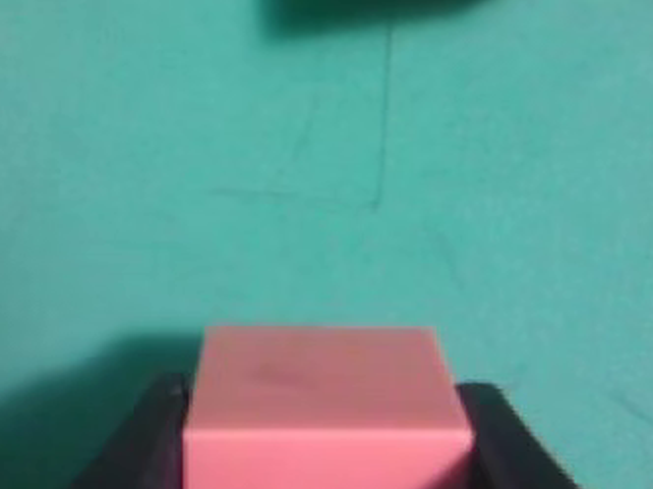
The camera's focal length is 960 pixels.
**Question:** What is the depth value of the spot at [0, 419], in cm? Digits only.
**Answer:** 17.1

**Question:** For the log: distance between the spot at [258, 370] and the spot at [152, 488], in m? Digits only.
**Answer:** 0.026

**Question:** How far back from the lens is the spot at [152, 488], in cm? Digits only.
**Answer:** 9.4

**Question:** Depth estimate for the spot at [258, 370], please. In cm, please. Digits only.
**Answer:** 11.8

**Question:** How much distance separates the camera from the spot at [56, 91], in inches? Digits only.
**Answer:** 5.9

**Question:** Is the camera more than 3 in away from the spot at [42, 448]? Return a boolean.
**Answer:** true

